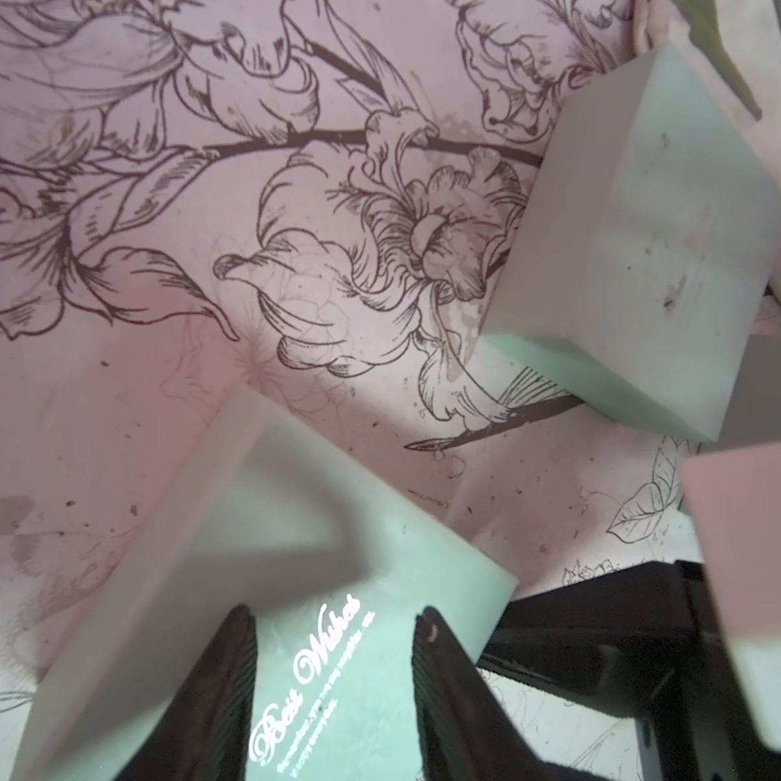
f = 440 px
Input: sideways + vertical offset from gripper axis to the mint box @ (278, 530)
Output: 0.5 in to the left, 0.7 in up
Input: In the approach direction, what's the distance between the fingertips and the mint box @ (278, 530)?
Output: 0.4 in
